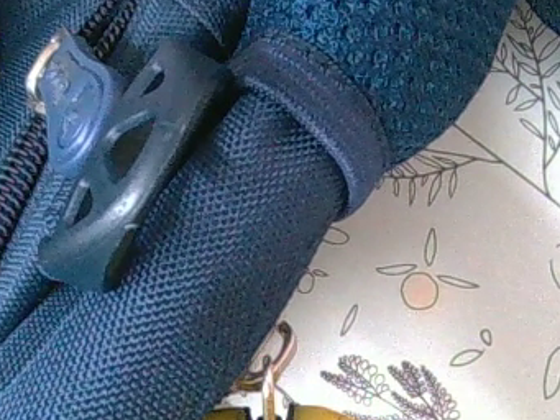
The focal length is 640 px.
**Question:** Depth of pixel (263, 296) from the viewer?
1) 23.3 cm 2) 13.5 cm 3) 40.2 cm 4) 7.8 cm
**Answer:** 4)

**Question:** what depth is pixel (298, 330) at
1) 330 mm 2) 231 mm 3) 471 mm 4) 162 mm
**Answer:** 4)

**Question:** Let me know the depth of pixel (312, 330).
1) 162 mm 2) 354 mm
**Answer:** 1)

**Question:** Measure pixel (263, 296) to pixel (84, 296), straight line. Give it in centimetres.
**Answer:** 2.1 cm

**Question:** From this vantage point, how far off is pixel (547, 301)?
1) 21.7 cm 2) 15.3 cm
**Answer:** 2)

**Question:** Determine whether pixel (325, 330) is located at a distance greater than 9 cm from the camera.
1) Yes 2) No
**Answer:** 1)

